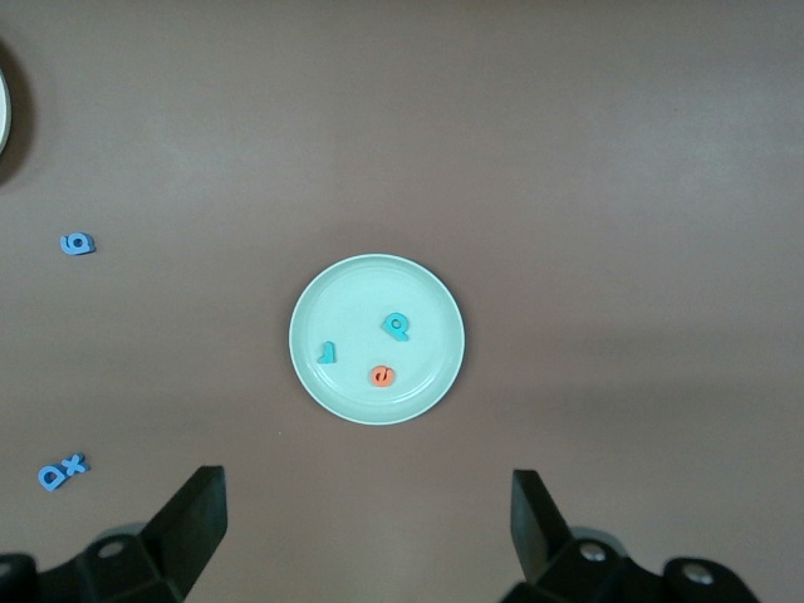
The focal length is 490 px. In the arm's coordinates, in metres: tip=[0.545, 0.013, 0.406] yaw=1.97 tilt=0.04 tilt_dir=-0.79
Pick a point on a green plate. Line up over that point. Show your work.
Green plate: at (339, 302)
Going straight down, the gripper lands at: (405, 309)
Error right in the picture ≈ -0.075 m
Error up in the picture ≈ 0.009 m
Picture right, in the arm's axes = (cos(yaw), sin(yaw)) = (cos(1.97), sin(1.97)) = (-0.389, 0.921)
Picture up, in the arm's axes = (-sin(yaw), cos(yaw)) = (-0.921, -0.389)
Move = error right · picture right + error up · picture up = -0.075 · (-0.389, 0.921) + 0.009 · (-0.921, -0.389) = (0.021, -0.073) m
Target = tip + move = (0.545, 0.013) + (0.021, -0.073) = (0.566, -0.060) m
Distance to move = √(0.021² + (-0.073)²) = 0.076 m
Lined up before the move (within 0.02 m)? 0.076 ≥ 0.02, so no
